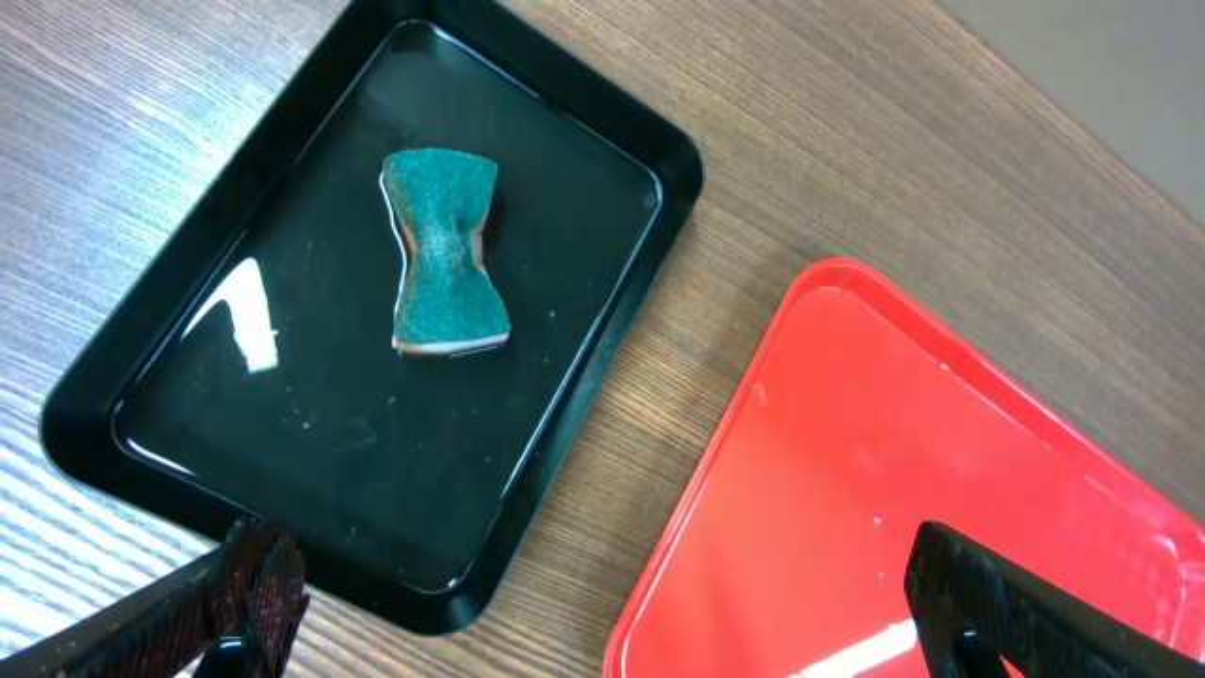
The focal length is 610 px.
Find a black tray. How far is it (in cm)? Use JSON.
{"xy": [322, 469], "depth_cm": 28.4}
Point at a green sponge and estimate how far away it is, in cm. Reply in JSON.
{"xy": [443, 249], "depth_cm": 28.0}
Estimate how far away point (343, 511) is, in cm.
28.5
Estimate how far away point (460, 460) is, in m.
0.304
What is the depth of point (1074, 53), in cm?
42.5
